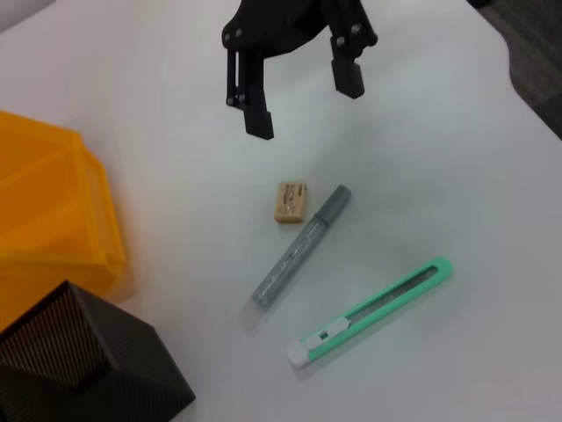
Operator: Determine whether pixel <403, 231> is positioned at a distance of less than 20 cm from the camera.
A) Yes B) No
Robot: B) No
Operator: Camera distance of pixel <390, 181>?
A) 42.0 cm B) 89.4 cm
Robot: A) 42.0 cm
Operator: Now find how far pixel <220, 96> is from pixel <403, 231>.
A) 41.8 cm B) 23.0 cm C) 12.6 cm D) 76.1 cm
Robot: B) 23.0 cm
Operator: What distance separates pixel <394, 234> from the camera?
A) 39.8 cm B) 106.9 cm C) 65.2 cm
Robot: A) 39.8 cm
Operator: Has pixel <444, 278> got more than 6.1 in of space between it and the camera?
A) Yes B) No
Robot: A) Yes
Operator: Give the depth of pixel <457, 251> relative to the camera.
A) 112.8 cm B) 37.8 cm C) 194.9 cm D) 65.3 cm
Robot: B) 37.8 cm
